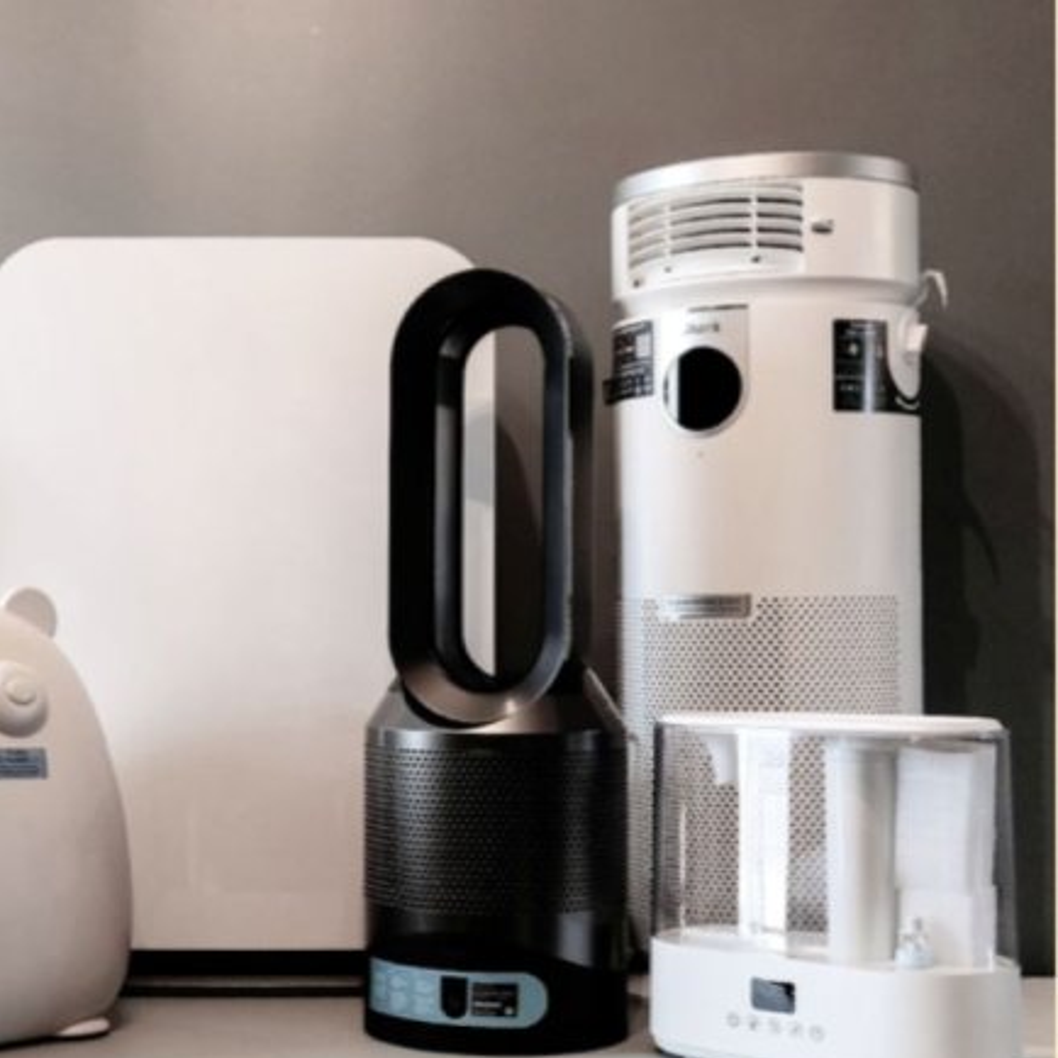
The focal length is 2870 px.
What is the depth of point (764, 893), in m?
2.395
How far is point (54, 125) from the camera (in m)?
2.883
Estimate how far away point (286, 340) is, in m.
2.709
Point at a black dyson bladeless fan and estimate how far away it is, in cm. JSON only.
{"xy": [491, 739], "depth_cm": 236.4}
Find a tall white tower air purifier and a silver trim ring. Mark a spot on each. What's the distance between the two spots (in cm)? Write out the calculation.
Tall white tower air purifier: pixel (764, 447), depth: about 251.8 cm
Silver trim ring: pixel (764, 171), depth: about 252.4 cm
Offset in the image plane: about 24.3 cm
Depth offset = 252.4 - 251.8 = 0.6 cm
Straight-line distance = sqrt(offset in the image plane^2 + depth offset^2) = sqrt(24.3^2 + 0.6^2) = 24.3 cm
